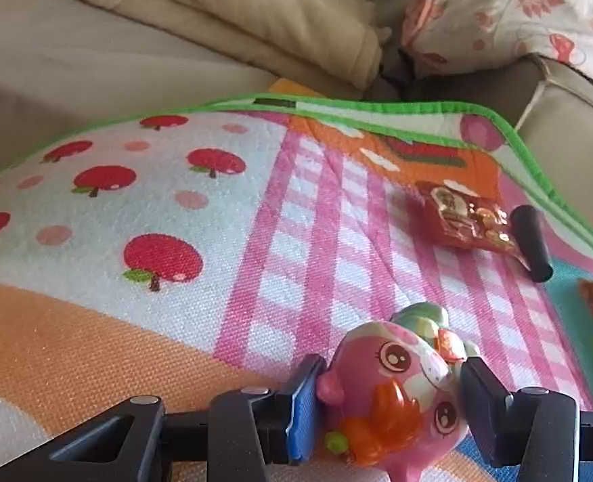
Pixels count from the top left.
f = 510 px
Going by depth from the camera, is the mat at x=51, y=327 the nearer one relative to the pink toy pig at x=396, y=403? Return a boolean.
False
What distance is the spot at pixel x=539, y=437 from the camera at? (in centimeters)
It's roughly 7.6 cm from the lens.
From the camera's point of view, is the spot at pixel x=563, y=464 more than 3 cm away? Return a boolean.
True
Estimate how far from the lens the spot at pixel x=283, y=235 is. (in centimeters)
Roughly 22.7 cm from the viewpoint.
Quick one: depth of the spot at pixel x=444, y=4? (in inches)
Its depth is about 20.7 in.
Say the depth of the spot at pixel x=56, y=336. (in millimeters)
Depth: 144 mm.
